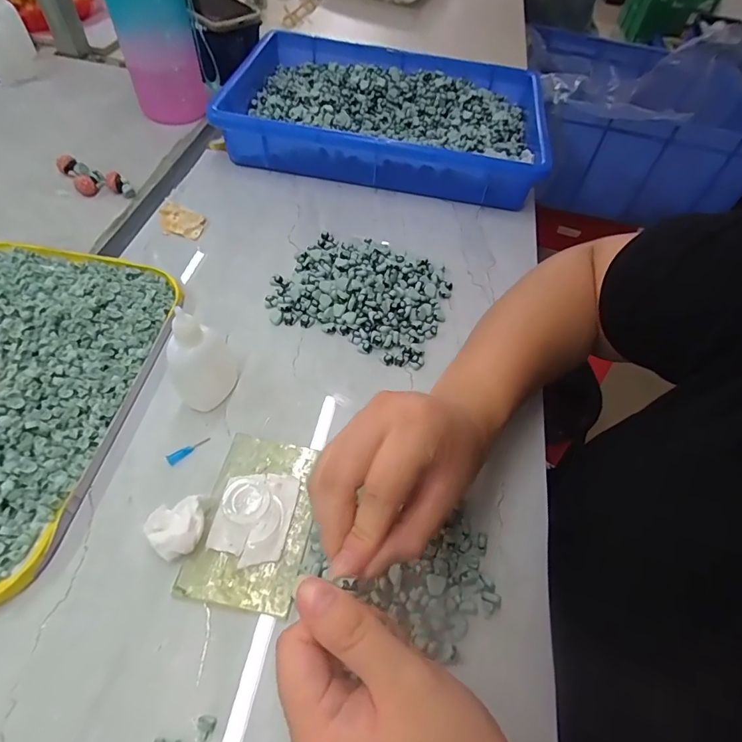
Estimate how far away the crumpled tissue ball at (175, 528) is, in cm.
27.9
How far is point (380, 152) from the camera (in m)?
0.527
